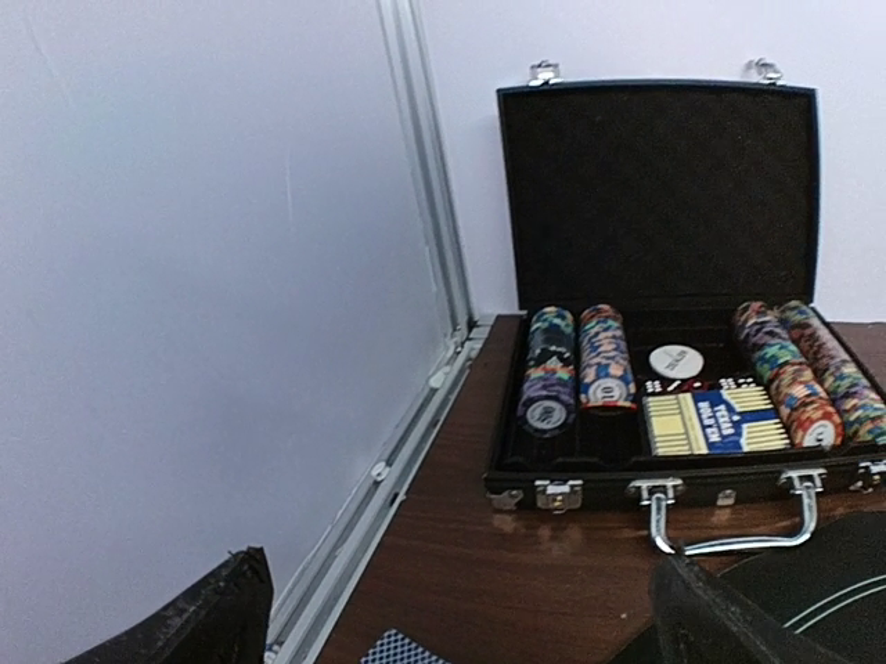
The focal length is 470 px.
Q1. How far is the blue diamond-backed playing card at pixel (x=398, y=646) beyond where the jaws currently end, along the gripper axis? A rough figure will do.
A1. 6 cm

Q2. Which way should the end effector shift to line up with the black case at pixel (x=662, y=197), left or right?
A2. Right

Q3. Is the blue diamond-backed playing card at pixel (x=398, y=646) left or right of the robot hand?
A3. Left

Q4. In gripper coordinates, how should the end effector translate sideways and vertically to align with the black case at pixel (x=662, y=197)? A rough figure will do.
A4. Right: 17 cm; up: 5 cm

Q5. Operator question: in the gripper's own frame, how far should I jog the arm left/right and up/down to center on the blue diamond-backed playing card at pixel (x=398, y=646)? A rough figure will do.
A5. Left: 3 cm; down: 14 cm

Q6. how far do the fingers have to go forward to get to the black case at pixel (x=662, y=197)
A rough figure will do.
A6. 33 cm

